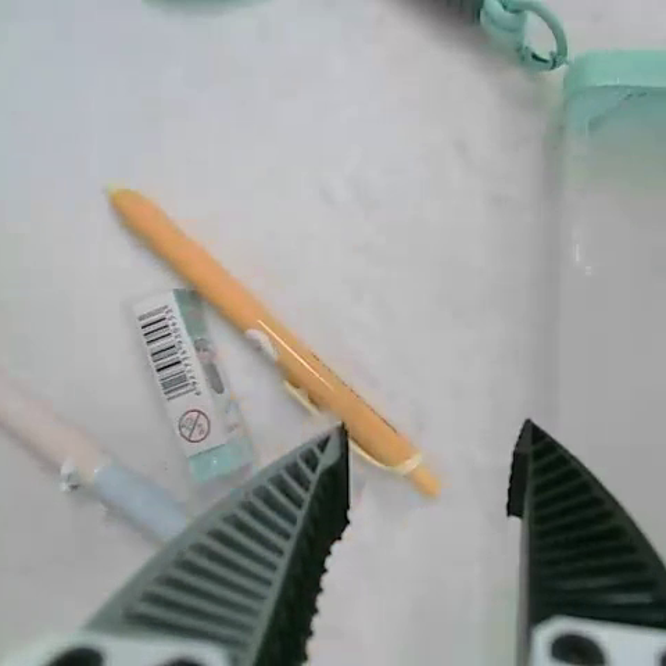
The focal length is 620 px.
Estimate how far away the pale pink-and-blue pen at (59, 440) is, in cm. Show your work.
True size ≈ 1.8 cm
Endpoints: (43, 464), (72, 423)
Size in the image = √((72 - 43)² + (464 - 423)²) = 50 px
Distance = focal length · true size / size in the image = 620 · 1.8 / 50 = 22.3 cm
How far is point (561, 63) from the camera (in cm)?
18.6
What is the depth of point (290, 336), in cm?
20.1
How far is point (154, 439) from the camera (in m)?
0.210
